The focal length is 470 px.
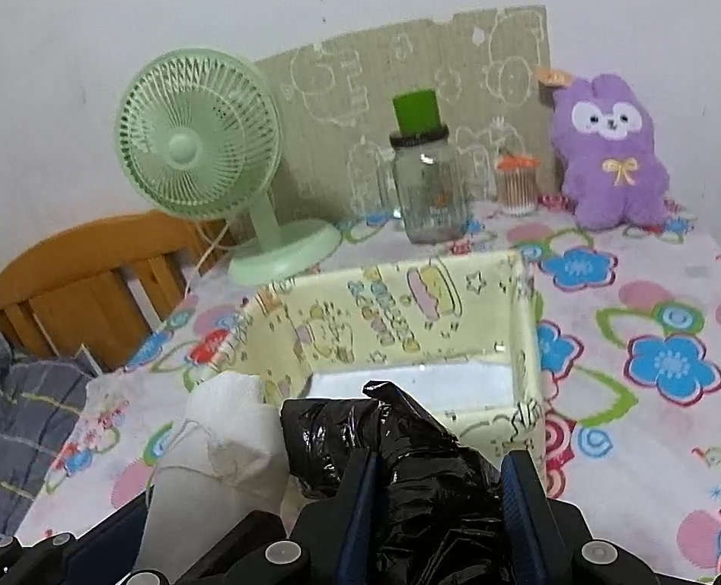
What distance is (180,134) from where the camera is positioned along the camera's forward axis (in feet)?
1.58

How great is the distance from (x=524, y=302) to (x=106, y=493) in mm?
383

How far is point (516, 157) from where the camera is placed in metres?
0.56

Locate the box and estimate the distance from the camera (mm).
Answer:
(531, 350), 214 mm

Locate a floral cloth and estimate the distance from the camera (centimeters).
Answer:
(672, 373), 29.0 centimeters

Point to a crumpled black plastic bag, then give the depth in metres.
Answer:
(429, 532), 0.098 metres

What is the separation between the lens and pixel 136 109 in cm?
48.6

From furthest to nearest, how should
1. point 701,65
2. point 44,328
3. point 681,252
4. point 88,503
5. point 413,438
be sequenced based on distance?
point 44,328, point 701,65, point 681,252, point 88,503, point 413,438

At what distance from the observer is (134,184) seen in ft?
1.81

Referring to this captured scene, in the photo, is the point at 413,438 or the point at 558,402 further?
the point at 558,402

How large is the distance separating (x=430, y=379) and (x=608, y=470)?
0.484ft

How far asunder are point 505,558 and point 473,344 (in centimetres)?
24.7

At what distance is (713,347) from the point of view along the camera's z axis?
29.6 centimetres

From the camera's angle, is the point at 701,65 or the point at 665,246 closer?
the point at 665,246

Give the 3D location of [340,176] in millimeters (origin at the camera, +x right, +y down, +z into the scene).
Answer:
(-34, -182, 722)

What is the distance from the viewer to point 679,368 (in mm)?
290

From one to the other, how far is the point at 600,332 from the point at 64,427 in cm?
98.6

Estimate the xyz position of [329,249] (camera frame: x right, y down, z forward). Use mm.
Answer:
(-44, -60, 651)

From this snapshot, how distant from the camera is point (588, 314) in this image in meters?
0.38

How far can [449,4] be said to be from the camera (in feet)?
1.81
